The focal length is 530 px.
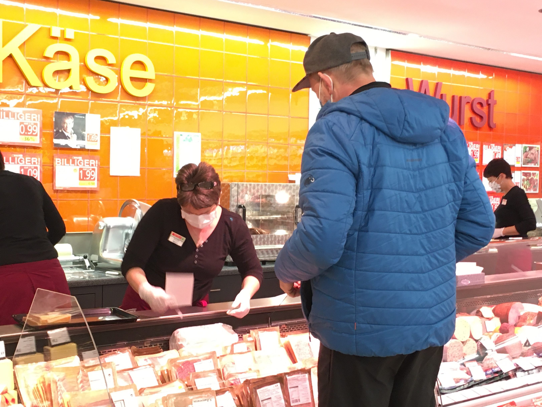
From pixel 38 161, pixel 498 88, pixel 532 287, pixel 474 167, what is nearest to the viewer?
pixel 474 167

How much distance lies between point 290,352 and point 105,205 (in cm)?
305

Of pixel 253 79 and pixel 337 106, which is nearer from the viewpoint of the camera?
pixel 337 106

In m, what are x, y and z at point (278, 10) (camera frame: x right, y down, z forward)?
(0.06, -1.73, 4.82)

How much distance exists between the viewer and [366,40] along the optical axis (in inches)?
229

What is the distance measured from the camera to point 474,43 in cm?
600

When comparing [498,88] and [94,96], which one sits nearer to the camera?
[94,96]

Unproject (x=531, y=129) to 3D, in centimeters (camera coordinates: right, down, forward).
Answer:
(364, -104, 747)

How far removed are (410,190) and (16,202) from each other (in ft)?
7.53

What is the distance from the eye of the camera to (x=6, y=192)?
2.85 metres

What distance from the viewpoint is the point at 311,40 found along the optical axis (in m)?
5.78

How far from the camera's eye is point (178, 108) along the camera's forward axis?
5.03m

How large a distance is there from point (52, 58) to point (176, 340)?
10.6ft

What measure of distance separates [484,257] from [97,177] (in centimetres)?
320

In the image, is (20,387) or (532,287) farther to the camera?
(532,287)

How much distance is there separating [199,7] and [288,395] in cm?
393

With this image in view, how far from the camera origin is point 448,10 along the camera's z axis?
189 inches

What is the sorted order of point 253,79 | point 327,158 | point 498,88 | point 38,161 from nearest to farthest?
point 327,158 → point 38,161 → point 253,79 → point 498,88

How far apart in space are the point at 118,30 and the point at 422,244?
4.09 metres

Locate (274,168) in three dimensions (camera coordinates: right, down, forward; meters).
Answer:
(0.03, -0.37, 5.60)

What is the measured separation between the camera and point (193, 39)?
5.07 meters

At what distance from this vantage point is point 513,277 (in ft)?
9.76

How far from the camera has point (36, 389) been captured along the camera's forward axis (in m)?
1.60
